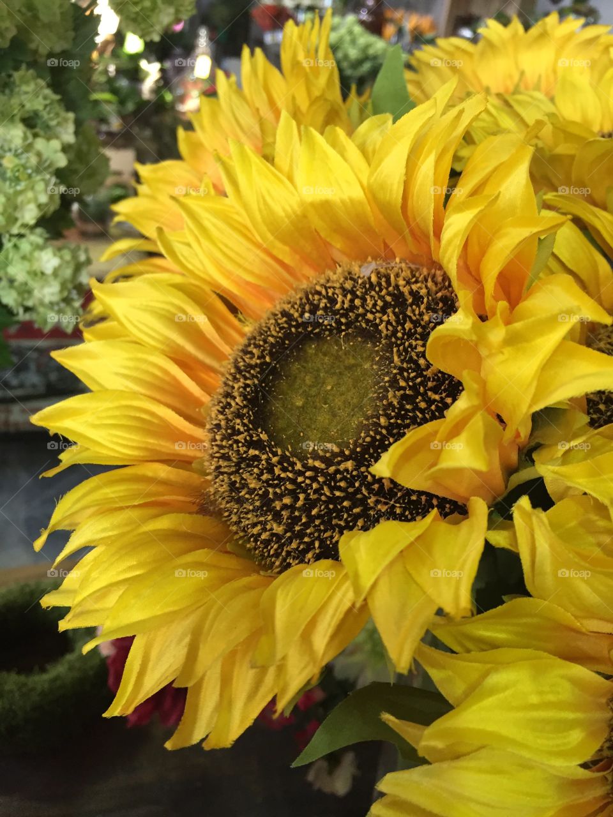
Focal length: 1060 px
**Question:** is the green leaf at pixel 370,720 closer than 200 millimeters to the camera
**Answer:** No

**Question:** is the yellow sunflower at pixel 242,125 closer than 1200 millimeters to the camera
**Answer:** Yes

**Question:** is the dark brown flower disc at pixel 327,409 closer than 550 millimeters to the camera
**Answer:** Yes

